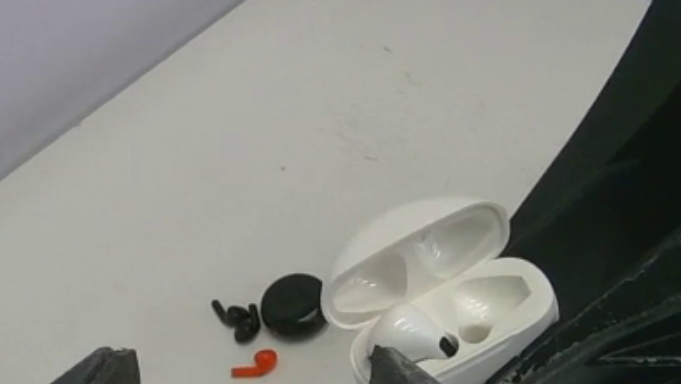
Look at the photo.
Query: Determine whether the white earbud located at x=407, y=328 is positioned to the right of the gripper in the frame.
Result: Yep
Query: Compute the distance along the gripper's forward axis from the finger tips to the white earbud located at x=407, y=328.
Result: 0.8 centimetres
